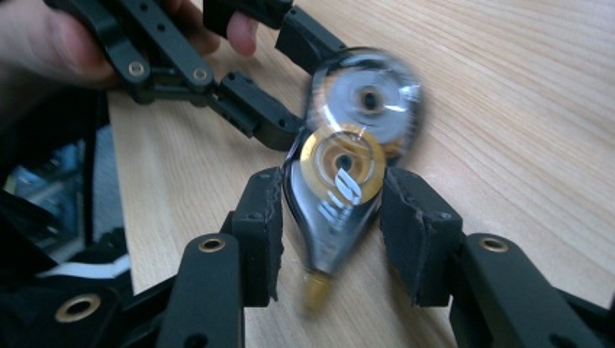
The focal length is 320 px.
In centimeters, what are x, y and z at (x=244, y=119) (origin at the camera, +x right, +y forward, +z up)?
(-2.6, 13.3, 2.3)

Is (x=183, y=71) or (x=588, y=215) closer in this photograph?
(x=588, y=215)

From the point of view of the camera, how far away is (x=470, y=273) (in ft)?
0.201

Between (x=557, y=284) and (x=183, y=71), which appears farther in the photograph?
(x=183, y=71)

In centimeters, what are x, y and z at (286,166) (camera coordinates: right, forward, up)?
(-0.8, 12.0, 0.3)

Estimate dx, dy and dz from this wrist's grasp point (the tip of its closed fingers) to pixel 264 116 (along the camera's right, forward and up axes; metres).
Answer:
(-0.026, 0.015, 0.030)

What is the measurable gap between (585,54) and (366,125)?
10.2 cm

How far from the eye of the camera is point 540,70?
0.134 metres

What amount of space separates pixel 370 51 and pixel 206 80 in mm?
67

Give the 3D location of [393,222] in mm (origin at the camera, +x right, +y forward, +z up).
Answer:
(23, 85, -13)

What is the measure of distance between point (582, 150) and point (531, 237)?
40 mm

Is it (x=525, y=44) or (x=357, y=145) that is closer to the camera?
(x=357, y=145)

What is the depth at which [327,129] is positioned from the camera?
4.64 inches

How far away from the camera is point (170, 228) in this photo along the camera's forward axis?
5.58 inches

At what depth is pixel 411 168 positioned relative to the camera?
0.125 metres

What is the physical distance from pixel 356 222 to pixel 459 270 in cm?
4.2

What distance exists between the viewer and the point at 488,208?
0.352 ft

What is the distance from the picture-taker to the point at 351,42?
182mm

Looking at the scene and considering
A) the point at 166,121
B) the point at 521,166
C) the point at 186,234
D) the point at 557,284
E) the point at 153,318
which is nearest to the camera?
the point at 153,318

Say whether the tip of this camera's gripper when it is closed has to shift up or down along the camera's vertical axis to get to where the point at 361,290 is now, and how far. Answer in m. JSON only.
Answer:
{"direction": "down", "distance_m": 0.032}

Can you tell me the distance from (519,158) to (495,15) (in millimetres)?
92

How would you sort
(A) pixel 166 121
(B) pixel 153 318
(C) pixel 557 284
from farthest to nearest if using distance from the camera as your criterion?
(A) pixel 166 121, (C) pixel 557 284, (B) pixel 153 318

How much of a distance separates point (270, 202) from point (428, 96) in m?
0.102

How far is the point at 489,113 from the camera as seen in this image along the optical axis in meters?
0.129

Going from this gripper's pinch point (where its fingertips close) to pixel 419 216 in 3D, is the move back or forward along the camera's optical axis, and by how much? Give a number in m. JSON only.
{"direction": "back", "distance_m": 0.041}

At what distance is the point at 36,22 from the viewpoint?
0.131 meters

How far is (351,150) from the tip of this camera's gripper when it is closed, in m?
0.017
